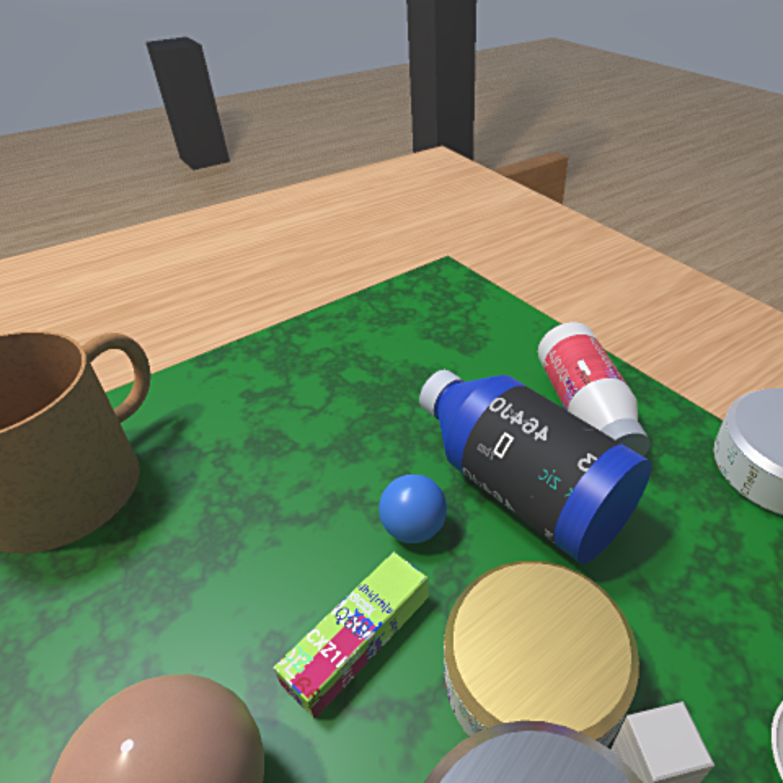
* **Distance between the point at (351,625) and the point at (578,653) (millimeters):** 105
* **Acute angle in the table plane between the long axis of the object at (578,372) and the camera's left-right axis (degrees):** 83
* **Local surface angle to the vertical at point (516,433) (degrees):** 61
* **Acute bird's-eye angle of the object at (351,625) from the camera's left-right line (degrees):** 46
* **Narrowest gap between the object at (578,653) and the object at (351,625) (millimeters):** 23
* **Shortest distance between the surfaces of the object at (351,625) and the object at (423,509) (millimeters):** 11
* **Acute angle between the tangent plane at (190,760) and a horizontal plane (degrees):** 36
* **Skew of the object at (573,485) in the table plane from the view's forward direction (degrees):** 37
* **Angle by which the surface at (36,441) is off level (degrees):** 90
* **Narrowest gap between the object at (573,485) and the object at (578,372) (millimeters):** 8
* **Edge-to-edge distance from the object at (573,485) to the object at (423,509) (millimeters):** 18
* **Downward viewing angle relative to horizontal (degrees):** 41
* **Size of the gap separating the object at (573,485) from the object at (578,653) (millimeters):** 11
